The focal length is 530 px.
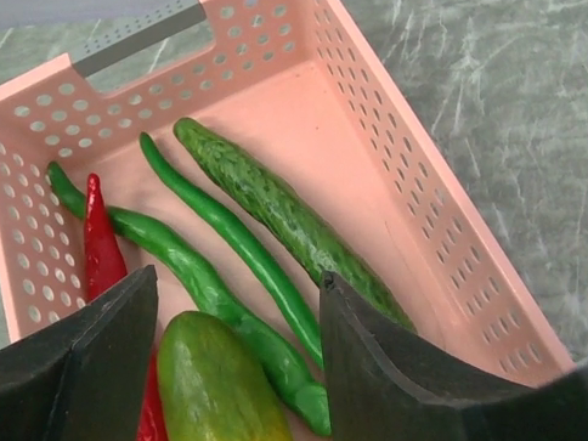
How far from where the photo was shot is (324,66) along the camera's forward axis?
33.7 cm

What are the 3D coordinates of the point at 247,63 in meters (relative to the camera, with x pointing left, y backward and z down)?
(0.031, -0.337, -0.101)

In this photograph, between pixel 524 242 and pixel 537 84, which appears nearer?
pixel 524 242

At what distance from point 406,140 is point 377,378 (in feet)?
0.620

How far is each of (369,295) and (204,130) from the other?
0.478ft

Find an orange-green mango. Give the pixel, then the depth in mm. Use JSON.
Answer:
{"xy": [229, 418], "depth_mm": 227}

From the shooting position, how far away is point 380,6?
14.60 inches

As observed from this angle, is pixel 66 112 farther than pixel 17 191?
Yes

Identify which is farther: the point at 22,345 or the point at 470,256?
the point at 470,256

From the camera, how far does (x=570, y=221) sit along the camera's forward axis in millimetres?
300

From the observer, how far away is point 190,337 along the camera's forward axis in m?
0.245

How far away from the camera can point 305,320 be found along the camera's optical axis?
271 mm

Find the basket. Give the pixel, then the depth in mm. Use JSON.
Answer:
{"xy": [448, 218], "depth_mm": 241}

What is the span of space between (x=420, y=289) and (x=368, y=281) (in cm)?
3.7

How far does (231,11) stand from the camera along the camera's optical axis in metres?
0.297

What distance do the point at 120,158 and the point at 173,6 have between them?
11.2 cm

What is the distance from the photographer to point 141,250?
0.320 m

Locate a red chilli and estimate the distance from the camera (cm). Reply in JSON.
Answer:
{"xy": [99, 248], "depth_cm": 30.2}

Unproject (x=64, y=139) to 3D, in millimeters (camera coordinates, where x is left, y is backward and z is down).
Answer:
(146, -324, -52)

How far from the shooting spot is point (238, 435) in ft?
0.733
